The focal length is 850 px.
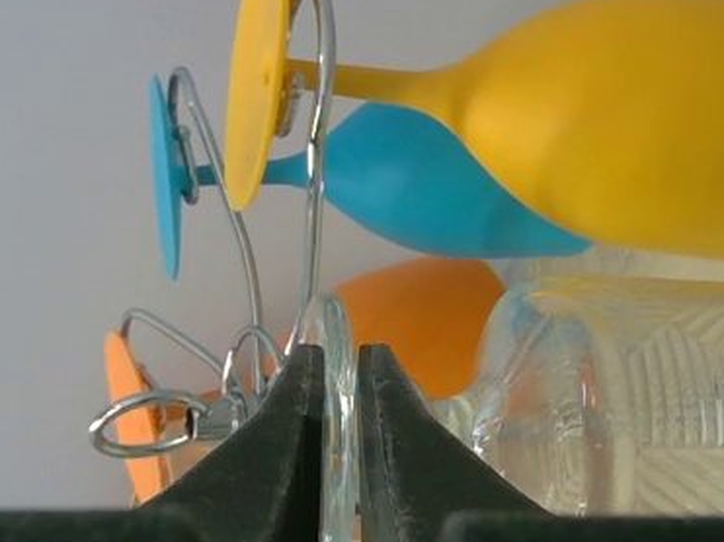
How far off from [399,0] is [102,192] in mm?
211

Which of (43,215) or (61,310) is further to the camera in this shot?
(61,310)

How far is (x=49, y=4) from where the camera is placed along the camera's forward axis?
16.98 inches

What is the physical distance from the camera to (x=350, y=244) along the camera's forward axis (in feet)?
1.99

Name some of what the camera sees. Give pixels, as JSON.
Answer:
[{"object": "yellow glass", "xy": [662, 123]}]

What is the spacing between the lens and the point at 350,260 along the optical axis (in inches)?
24.28

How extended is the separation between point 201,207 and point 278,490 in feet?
1.55

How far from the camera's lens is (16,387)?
0.58m

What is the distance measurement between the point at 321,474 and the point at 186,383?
0.56 metres

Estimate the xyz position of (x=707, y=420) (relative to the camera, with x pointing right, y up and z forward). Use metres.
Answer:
(0.058, -0.025, 0.143)

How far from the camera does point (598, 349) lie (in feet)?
0.48

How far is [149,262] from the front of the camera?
1.823ft

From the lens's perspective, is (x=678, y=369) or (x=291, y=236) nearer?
(x=678, y=369)

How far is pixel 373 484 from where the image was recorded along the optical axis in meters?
0.09

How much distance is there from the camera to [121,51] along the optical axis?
0.46 meters

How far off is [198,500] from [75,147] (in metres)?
0.44

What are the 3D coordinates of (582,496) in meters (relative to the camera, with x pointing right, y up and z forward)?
(0.036, -0.037, 0.140)
